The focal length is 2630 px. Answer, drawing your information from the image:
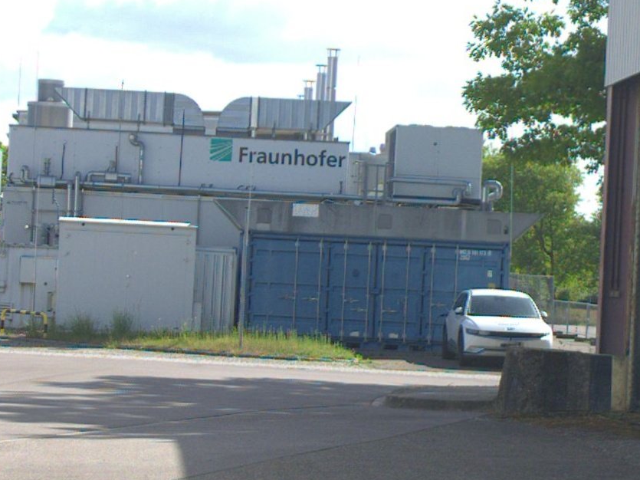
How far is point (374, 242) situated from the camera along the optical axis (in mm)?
59935

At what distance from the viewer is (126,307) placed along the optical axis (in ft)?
194

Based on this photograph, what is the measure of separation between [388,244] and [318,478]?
40.0 metres

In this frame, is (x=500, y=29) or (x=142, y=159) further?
(x=142, y=159)

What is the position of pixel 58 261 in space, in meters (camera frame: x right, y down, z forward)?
(-6.26, 0.51, 62.84)

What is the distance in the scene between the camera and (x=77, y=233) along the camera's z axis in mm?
65428

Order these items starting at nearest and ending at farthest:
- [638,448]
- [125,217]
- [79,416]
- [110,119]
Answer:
1. [638,448]
2. [79,416]
3. [125,217]
4. [110,119]

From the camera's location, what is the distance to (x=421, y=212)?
60005mm

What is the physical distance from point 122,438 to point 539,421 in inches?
246

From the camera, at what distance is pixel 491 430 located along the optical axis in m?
27.5

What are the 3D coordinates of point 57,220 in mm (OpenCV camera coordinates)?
(-6540, -484, 65449)

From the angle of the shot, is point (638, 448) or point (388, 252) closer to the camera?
point (638, 448)

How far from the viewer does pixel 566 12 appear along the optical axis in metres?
41.8

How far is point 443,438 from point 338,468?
489cm

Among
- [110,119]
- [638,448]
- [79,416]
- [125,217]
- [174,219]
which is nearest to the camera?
[638,448]

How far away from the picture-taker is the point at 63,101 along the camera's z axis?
2748 inches

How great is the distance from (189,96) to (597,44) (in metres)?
29.3

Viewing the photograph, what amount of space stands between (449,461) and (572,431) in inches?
232

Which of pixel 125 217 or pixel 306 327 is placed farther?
pixel 125 217

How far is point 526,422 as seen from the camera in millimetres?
29053

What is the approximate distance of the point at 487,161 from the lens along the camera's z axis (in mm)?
66044

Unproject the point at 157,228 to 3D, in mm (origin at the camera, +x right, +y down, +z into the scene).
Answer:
(-3647, -267, 59066)

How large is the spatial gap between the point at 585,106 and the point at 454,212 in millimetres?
17440
